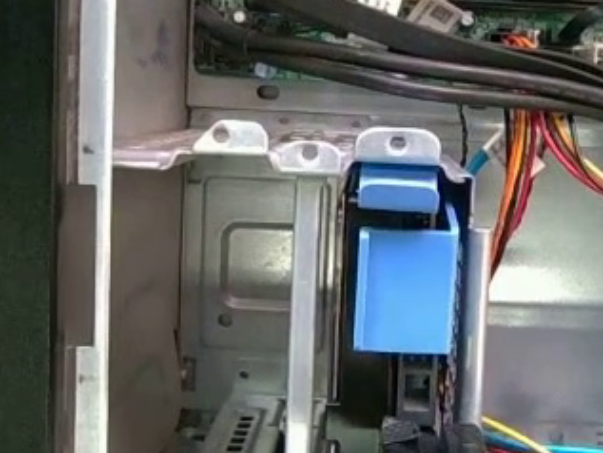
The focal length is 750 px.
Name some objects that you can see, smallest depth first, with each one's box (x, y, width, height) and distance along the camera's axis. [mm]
- blue plastic latch: [358, 164, 83, 49]; 151 mm
- blue plastic latch: [354, 204, 106, 150]; 156 mm

